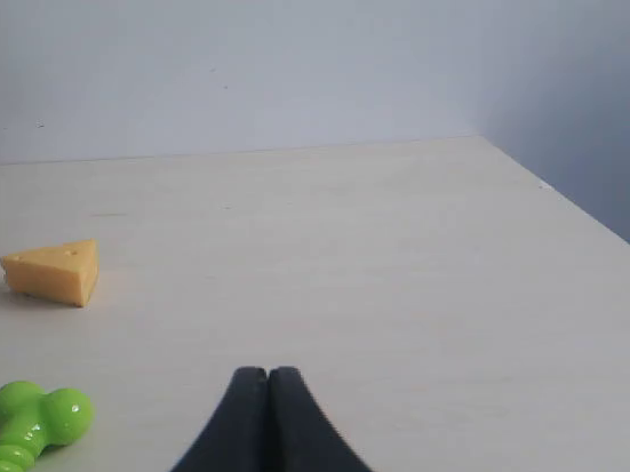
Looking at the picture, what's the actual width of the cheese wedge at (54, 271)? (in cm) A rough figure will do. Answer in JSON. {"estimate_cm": 4}
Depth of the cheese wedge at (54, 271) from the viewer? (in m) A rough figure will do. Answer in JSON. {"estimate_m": 0.42}
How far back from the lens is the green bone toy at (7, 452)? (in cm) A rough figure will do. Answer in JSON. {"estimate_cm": 29}
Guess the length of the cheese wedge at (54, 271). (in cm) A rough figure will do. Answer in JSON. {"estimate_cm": 7}
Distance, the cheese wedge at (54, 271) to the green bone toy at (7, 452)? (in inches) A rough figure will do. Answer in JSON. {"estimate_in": 6}
